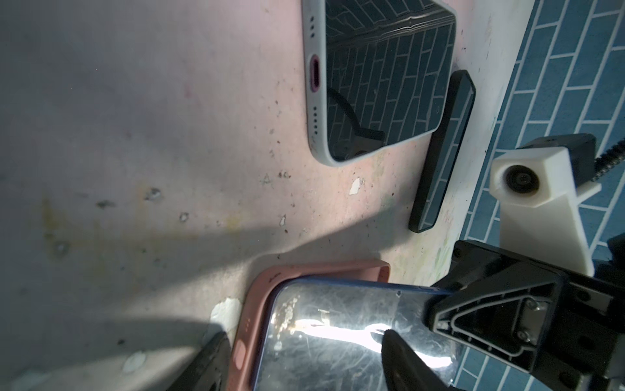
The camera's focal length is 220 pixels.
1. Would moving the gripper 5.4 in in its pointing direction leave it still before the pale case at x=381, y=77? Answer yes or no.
No.
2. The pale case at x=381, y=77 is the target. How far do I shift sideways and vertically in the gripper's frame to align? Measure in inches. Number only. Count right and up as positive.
[+1.6, +3.8]
